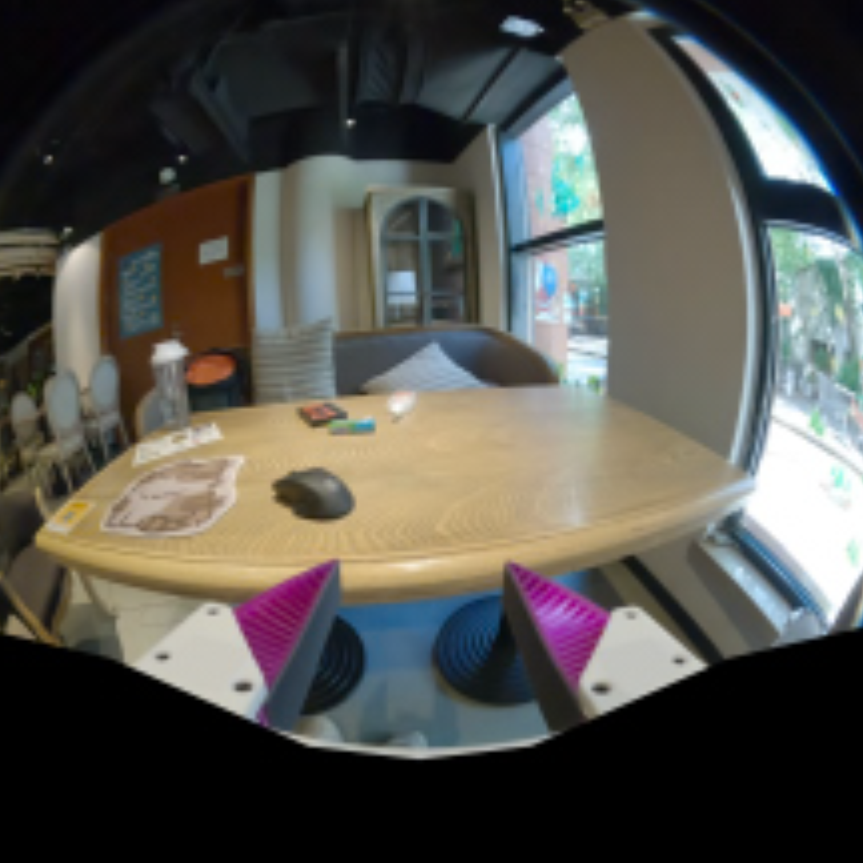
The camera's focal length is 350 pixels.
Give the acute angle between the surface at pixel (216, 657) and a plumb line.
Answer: 72°.
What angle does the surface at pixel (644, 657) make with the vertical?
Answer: 71°.
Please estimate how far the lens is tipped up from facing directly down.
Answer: 69°.
